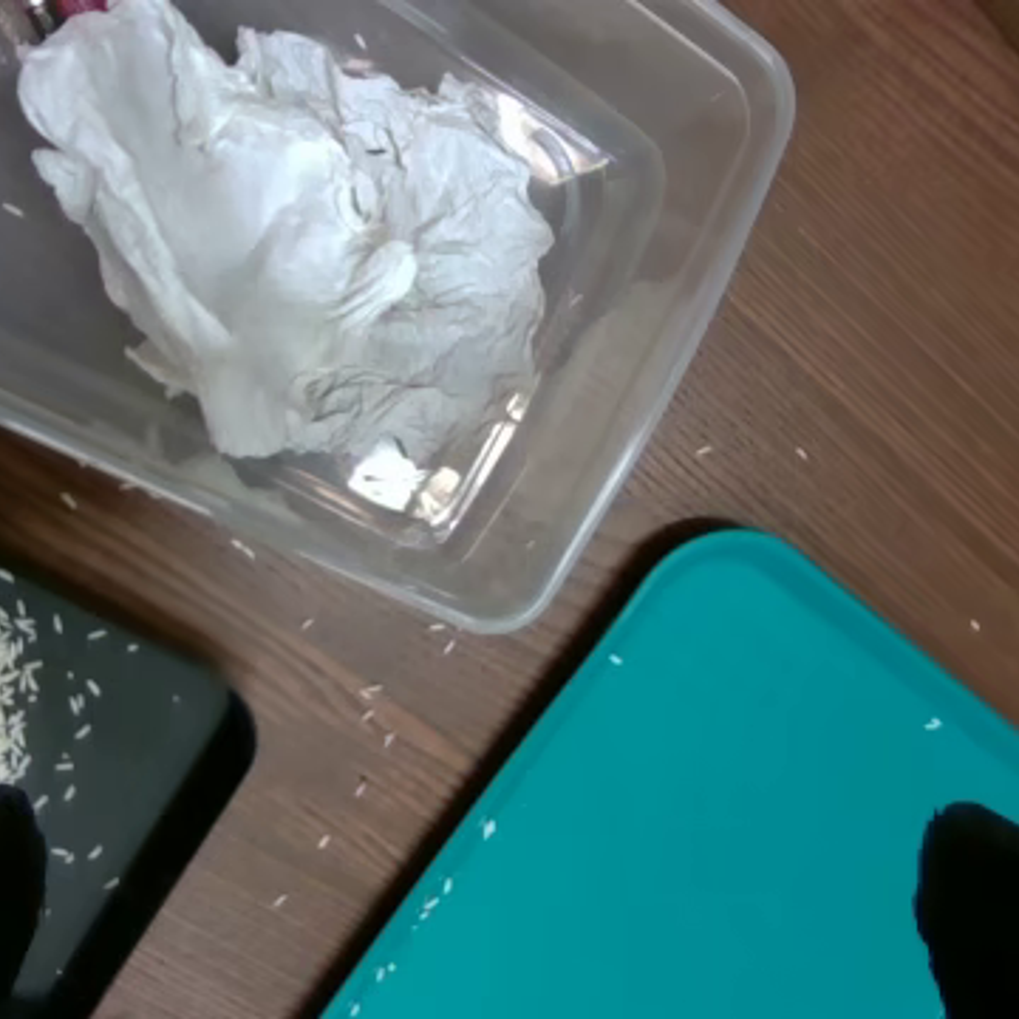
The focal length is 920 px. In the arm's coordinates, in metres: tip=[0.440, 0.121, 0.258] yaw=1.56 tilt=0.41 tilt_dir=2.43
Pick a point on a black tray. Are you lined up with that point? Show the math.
Black tray: pixel (162, 754)
Where the gripper would land: (296, 502)
Offset right in the image ≈ -0.052 m
Offset up in the image ≈ -0.096 m
Image right, in the arm's axes = (cos(yaw), sin(yaw)) = (cos(1.56), sin(1.56)) = (0.011, 1.000)
Image up, in the arm's axes = (-sin(yaw), cos(yaw)) = (-1.000, 0.011)
Move = offset right × image right + offset up × image up = -0.052 × (0.011, 1.000) + (-0.096) × (-1.000, 0.011) = (0.095, -0.053) m
Target = tip + move = (0.440, 0.121) + (0.095, -0.053) = (0.535, 0.068) m
Length of the move = √(0.095² + (-0.053)²) = 0.109 m
Lined up (within 0.02 m)? 0.109 ≥ 0.02, so no
